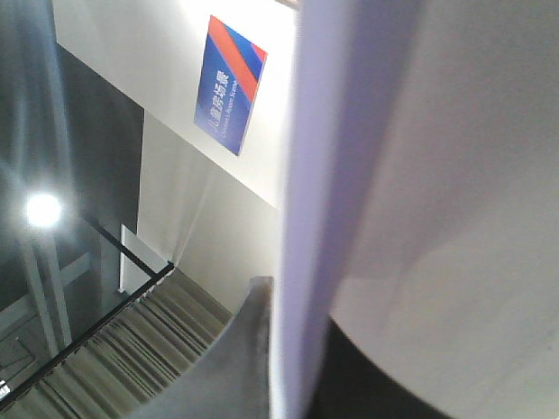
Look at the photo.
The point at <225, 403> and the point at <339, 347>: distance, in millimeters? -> 31
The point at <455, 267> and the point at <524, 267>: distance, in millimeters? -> 33
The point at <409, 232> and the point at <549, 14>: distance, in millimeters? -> 118
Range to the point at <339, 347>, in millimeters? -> 88
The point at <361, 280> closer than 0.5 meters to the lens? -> yes
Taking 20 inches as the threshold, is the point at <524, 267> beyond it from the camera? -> no
